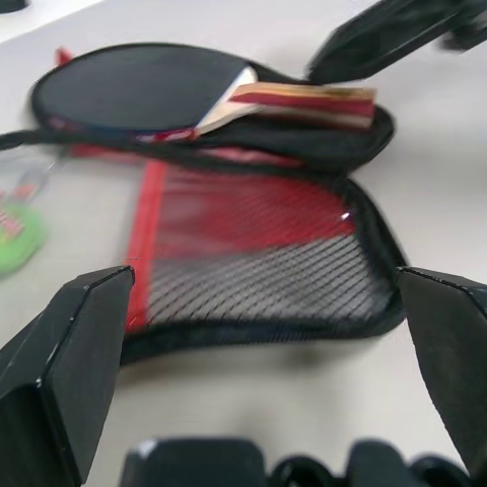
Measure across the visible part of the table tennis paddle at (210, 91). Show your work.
Real span ≈ 25.4 cm
Endpoints: (32, 91), (373, 91)
Span in the image = 373 - 32 = 341 px
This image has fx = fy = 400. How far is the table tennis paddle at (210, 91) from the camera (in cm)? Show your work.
Depth = focal length × real span / span in the image = 400 × 25.4 / 341 = 29.8 cm
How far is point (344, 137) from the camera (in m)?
0.24
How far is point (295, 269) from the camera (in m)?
0.18
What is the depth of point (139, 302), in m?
0.16
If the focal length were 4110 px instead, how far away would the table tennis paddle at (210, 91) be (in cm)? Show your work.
Depth = focal length × real span / span in the image = 4110 × 25.4 / 341 = 306.1 cm
